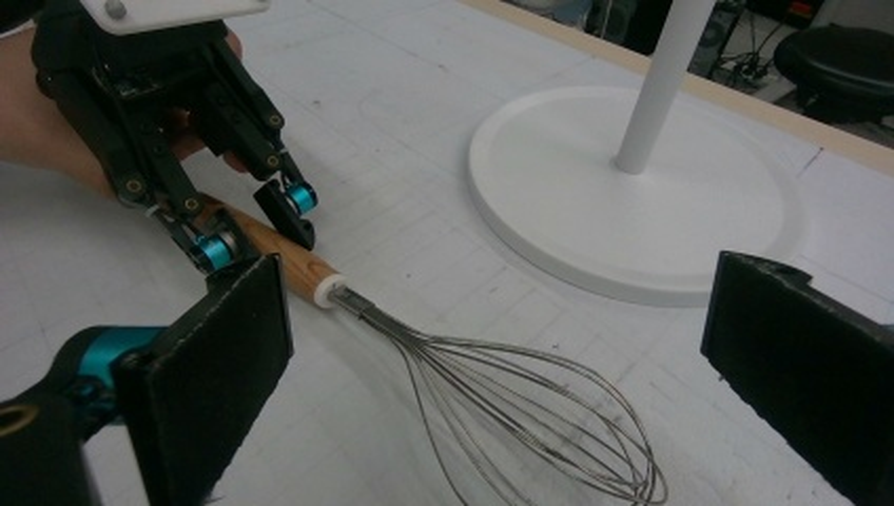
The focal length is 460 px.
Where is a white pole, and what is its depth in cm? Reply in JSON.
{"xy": [663, 95], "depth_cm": 25.0}
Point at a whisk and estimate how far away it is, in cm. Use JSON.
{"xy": [532, 424], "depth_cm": 18.4}
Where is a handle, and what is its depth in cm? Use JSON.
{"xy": [311, 277], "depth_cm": 20.7}
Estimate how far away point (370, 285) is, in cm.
23.2
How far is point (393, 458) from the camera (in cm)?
17.4
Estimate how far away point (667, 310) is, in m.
0.225
